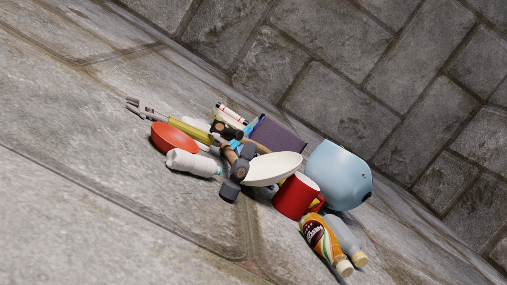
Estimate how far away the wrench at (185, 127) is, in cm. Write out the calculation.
Edges: (125, 98), (211, 144)
Physical span across the view ≈ 25.6 cm
Span in pixels = sqrt((211 - 125)^2 + (144 - 98)^2) = 98 px
Focal length ≈ 360 px
Depth = focal length * physical span / span in pixels = 360 * 25.6 / 98 = 94.0 cm
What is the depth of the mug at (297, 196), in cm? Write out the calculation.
Edges: (312, 180), (285, 216)
Physical span across the view ≈ 11.4 cm
Span in pixels = sqrt((312 - 285)^2 + (216 - 180)^2) = 45 px
Depth = focal length * physical span / span in pixels = 360 * 11.4 / 45 = 91.2 cm
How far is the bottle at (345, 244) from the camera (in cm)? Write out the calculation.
Edges: (325, 214), (365, 264)
Physical span across the view ≈ 16.5 cm
Span in pixels = sqrt((365 - 325)^2 + (264 - 214)^2) = 64 px
Depth = focal length * physical span / span in pixels = 360 * 16.5 / 64 = 92.8 cm
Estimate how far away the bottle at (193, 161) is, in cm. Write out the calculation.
Edges: (166, 156), (221, 170)
Physical span across the view ≈ 12.3 cm
Span in pixels = sqrt((221 - 166)^2 + (170 - 156)^2) = 57 px
Depth = focal length * physical span / span in pixels = 360 * 12.3 / 57 = 77.7 cm
